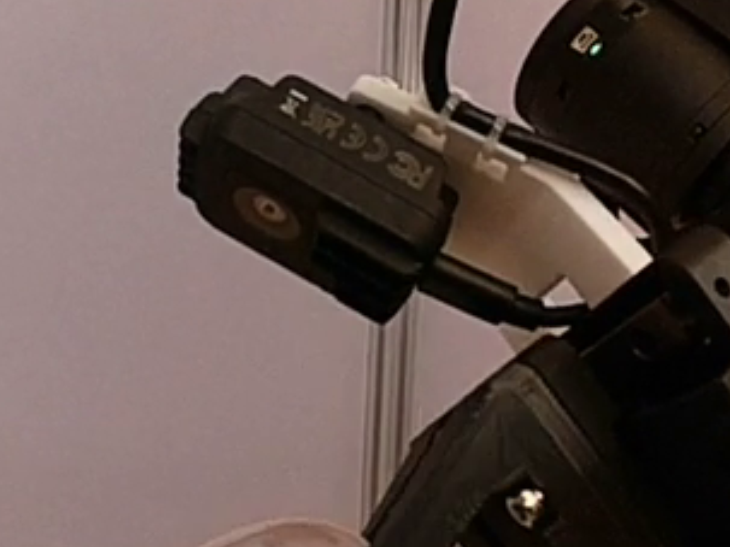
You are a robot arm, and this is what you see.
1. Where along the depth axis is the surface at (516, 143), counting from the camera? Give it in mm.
Around 143 mm.
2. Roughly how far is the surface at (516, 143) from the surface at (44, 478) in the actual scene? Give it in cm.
It's about 49.1 cm.
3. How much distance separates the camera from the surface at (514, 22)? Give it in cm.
68.1 cm, roughly.
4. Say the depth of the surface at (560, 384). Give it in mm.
129 mm from the camera.
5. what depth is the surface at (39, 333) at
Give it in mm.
That's 534 mm.
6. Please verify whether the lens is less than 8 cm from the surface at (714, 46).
no
